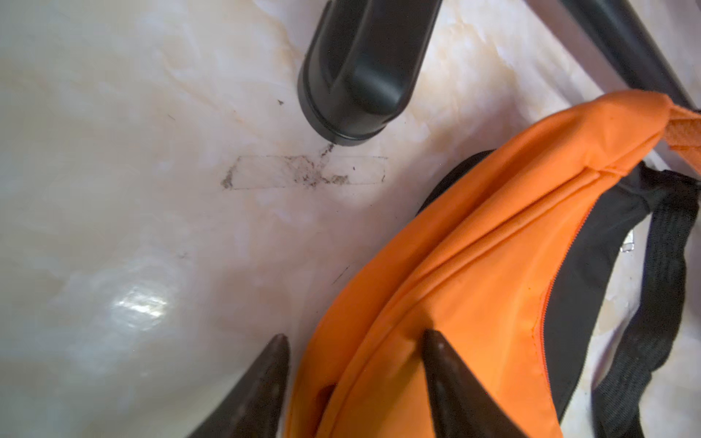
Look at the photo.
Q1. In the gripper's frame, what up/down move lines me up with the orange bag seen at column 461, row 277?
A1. up 2.6cm

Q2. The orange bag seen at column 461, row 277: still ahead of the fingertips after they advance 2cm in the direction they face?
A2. no

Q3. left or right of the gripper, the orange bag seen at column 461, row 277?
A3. right

